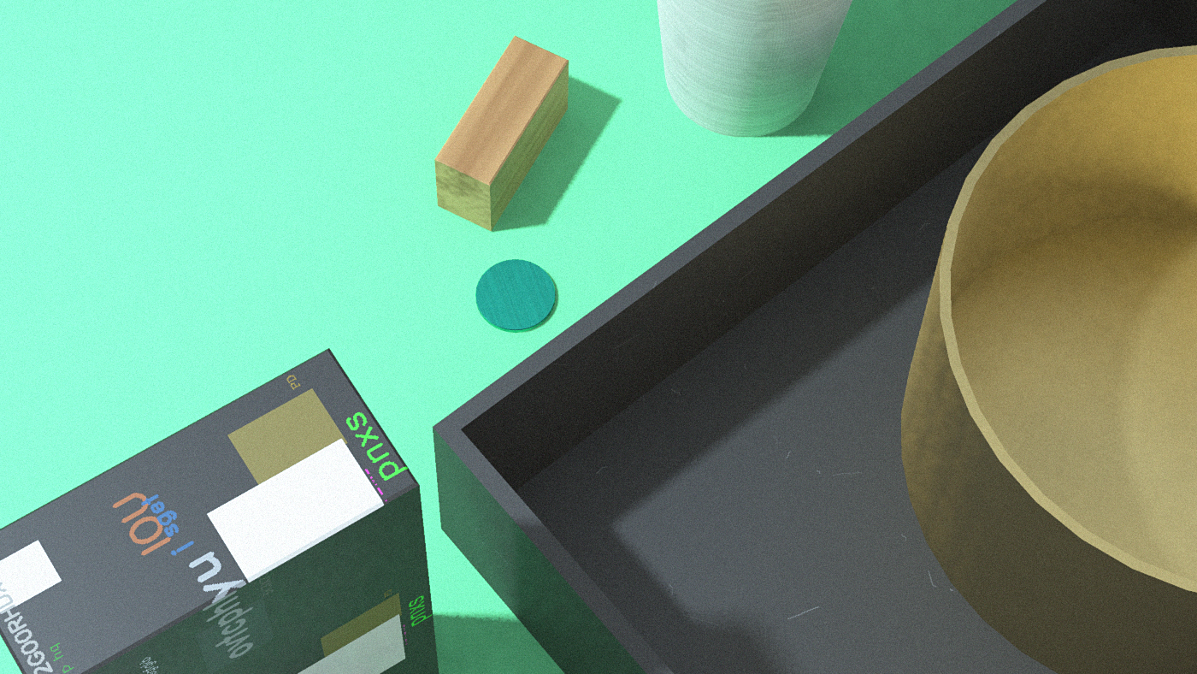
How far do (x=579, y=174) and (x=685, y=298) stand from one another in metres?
0.093

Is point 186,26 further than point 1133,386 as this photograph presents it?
Yes

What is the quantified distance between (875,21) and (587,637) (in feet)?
0.851

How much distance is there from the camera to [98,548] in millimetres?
539

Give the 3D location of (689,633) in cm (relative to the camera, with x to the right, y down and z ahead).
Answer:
(2.7, 8.7, 71.9)

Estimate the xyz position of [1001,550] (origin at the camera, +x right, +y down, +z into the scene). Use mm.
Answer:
(112, 59, 679)

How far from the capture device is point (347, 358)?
75.9cm

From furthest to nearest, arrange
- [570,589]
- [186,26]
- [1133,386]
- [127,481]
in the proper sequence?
[186,26] → [1133,386] → [570,589] → [127,481]

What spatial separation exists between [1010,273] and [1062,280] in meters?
0.016

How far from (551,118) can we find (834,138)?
11.3 centimetres

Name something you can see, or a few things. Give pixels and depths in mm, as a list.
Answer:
- block (502,133): 761 mm

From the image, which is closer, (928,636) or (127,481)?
(127,481)

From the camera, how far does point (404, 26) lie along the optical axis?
81.4 centimetres

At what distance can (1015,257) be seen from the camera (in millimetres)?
773

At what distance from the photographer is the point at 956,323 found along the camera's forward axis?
0.762 m

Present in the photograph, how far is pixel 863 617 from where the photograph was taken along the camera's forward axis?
2.372 feet

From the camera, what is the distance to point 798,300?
0.769 m

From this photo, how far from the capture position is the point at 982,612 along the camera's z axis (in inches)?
28.36
